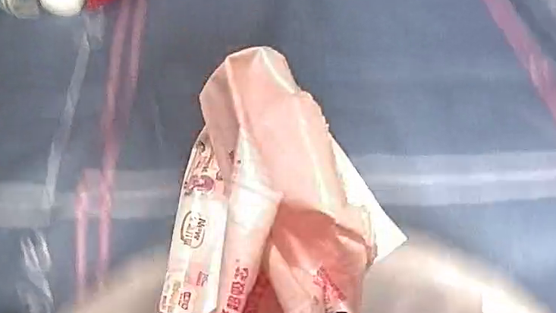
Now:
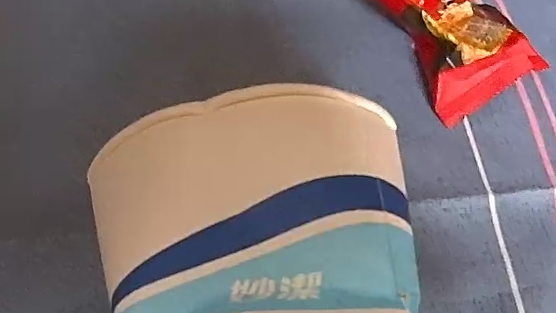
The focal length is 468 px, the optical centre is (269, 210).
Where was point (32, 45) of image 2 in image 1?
out of view
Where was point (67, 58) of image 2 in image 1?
out of view
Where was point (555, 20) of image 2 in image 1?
[180, 4]
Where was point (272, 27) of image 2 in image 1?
[14, 44]
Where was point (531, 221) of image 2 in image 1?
[89, 111]
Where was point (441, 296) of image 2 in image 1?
[29, 146]
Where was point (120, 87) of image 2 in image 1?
out of view
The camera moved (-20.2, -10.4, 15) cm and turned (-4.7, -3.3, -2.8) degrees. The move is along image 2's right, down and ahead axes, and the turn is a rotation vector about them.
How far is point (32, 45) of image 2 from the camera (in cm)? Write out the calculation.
Match in image 1: out of view, so can't triangulate
Depth ≈ 21.1 cm
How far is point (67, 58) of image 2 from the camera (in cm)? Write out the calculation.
Match in image 1: out of view, so can't triangulate
Depth ≈ 20.4 cm
